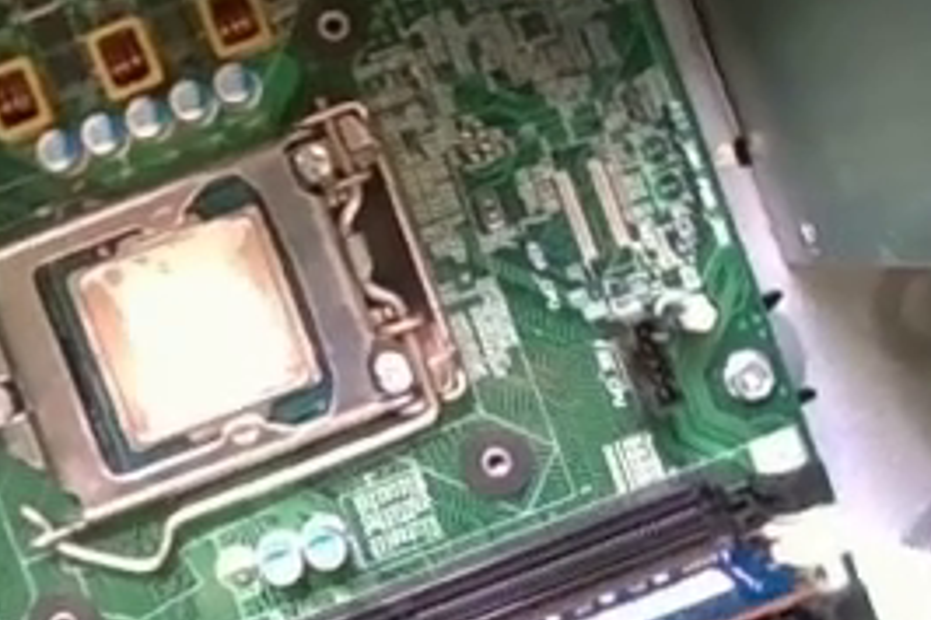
**Would shoving the CPU socket leftward bring it closer to the middle of the picture?**
No.

**Someone directly behind the camera, looking where it looks, wants to face the motherboard at x=54, y=313. Should they turn right or left?**
Left.

**With sorted(objs, key=lambda o: o.x), would the CPU socket appear before or after a detection at the image's centre column?**
Before.

